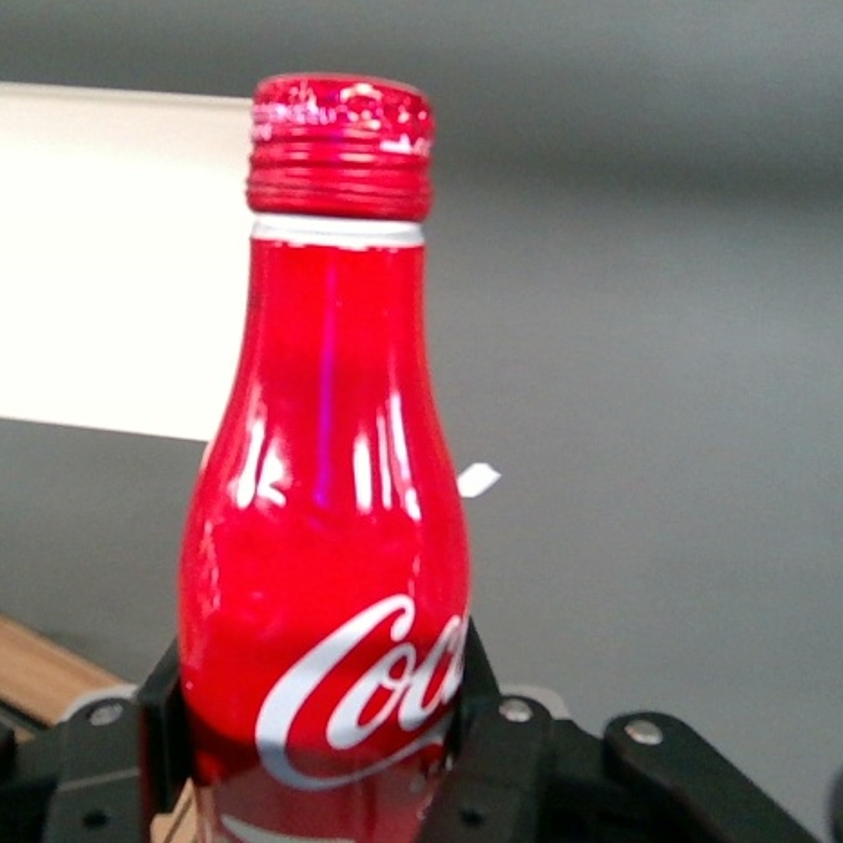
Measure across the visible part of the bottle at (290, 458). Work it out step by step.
Real size ≈ 4.0 cm
Edge pixels: (205, 458), (449, 458)
Size in the image = 449 − 205 = 244 px
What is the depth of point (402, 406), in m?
0.11
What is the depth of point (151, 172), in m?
0.56
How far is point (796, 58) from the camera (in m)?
0.50
